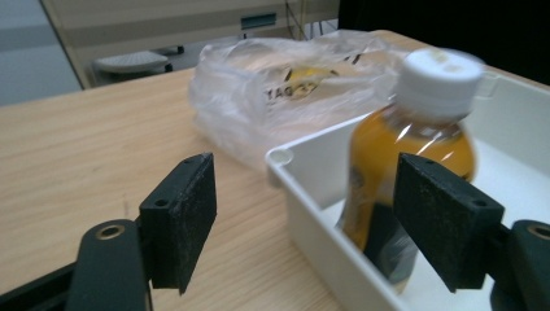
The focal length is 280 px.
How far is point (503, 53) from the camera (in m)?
1.139
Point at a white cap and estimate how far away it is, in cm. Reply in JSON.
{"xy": [441, 73], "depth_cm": 11.7}
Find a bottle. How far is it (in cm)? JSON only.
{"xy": [413, 127], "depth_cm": 13.4}
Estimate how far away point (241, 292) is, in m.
0.207
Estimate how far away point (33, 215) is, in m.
0.258
